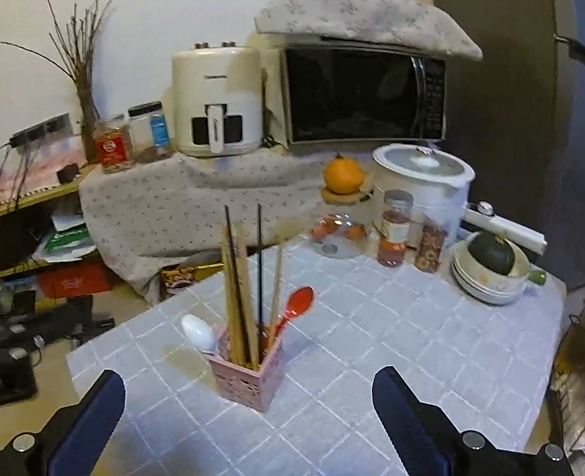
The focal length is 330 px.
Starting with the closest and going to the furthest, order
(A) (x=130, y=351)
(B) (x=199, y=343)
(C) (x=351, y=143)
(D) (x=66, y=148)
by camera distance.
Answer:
(B) (x=199, y=343) < (A) (x=130, y=351) < (C) (x=351, y=143) < (D) (x=66, y=148)

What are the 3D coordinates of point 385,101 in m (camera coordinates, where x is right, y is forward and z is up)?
(0.242, 0.760, 0.351)

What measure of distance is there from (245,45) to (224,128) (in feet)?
1.256

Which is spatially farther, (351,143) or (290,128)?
(351,143)

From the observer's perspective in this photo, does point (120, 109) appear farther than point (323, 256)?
Yes

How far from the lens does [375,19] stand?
0.632 meters

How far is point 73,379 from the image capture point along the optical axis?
1.340 ft

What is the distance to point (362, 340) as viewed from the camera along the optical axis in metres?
0.486

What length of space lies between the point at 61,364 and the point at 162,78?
930 millimetres

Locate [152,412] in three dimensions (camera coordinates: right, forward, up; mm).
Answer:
(-190, 372, -237)

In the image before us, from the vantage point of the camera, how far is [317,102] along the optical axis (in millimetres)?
734

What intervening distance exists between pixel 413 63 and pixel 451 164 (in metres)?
0.279

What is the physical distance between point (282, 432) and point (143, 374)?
231mm

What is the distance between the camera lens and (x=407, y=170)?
0.620m

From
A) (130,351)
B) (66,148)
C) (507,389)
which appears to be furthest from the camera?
(66,148)

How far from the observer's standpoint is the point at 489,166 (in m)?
0.871

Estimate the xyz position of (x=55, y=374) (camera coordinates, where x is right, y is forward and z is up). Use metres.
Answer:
(-0.661, 0.680, -0.366)

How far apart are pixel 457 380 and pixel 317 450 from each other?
23.6 centimetres

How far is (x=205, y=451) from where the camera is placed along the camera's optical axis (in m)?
0.330

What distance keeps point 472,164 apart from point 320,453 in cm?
97.8

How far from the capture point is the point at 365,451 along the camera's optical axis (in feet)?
1.087

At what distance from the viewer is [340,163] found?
61.8 centimetres
